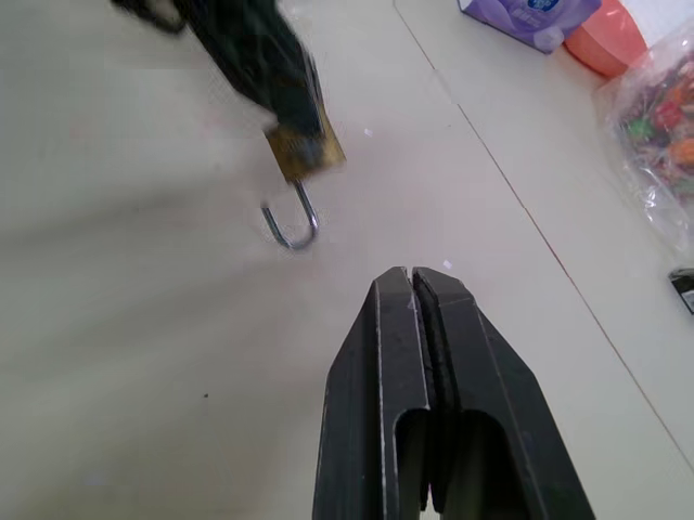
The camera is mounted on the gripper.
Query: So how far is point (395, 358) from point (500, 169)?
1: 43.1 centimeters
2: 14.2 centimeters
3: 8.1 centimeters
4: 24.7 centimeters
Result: 4
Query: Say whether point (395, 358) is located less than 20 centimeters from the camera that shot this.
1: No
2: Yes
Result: 2
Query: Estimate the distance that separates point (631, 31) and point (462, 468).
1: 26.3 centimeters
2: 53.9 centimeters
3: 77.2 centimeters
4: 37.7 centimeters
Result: 2
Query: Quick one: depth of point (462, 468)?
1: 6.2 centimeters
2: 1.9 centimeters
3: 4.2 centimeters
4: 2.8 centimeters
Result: 1
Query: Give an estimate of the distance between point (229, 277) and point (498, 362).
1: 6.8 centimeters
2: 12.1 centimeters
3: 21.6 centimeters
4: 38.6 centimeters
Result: 2
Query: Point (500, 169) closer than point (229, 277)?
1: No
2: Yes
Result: 1
